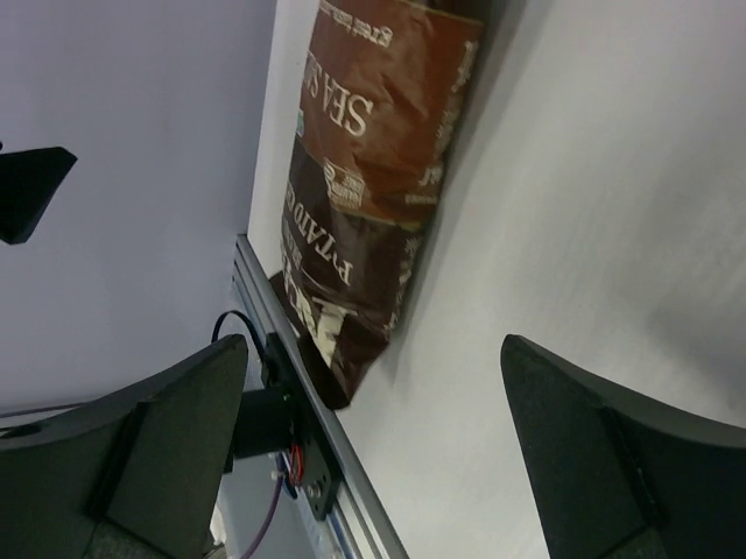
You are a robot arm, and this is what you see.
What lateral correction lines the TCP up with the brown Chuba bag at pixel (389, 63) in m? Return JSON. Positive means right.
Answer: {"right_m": 0.007}
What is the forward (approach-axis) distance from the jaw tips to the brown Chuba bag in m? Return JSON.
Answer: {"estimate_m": 0.116}
